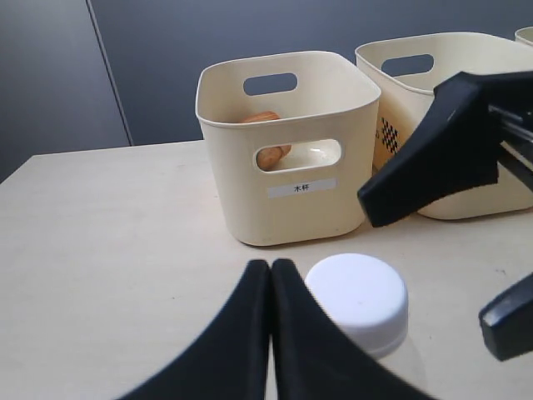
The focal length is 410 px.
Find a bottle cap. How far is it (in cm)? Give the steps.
Location: (359, 301)
Edge pixels: (326, 257), (405, 336)
Size in the image = √((405 − 326)² + (336 − 257)²) = 112 px
Physical size ≈ 5.0 cm
Distance from the camera = focal length × physical size / size in the image = 410 × 5.0 / 112 = 18.3 cm
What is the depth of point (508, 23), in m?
0.939
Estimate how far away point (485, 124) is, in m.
0.193
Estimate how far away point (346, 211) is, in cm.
43.1
